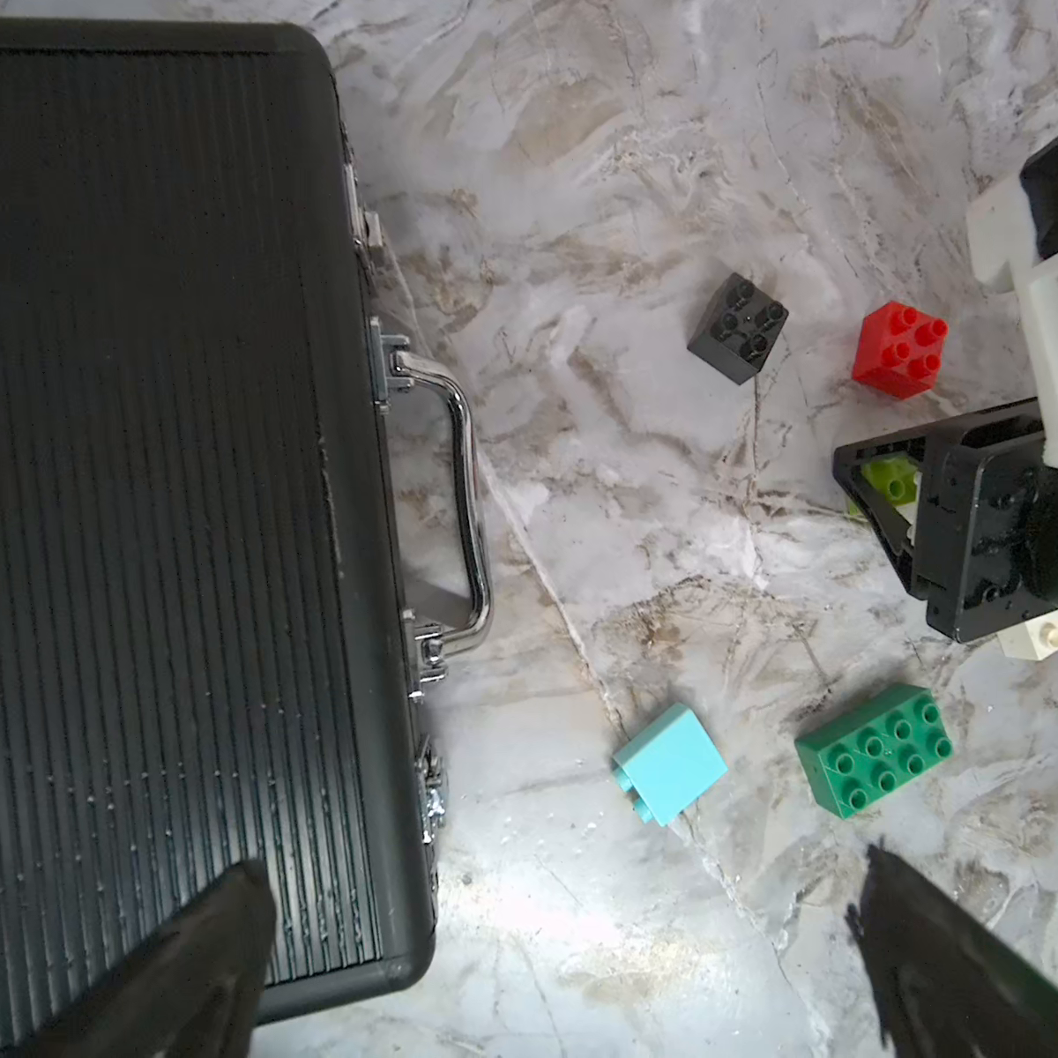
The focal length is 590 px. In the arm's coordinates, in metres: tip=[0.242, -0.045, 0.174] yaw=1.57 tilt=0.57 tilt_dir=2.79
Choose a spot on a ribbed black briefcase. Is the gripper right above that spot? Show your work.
Ribbed black briefcase: pixel (31, 458)
Where the gripper would land: (483, 702)
Offset right in the picture: about -0.137 m
Offset up in the picture: about 0.082 m
Picture right, in the arm's axes = (cos(yaw), sin(yaw)) = (cos(1.57), sin(1.57)) = (0.001, 1.000)
Picture up, in the arm's axes = (-sin(yaw), cos(yaw)) = (-1.000, 0.001)
Move = offset right * picture right + offset up * picture up = -0.137 * (0.001, 1.000) + 0.082 * (-1.000, 0.001) = (-0.082, -0.137) m
Goal = tip + move = (0.242, -0.045) + (-0.082, -0.137) = (0.160, -0.182) m
Length of the move = sqrt((-0.082)^2 + (-0.137)^2) = 0.160 m
Lined up (within 0.02 m)? 0.160 >= 0.02, so no
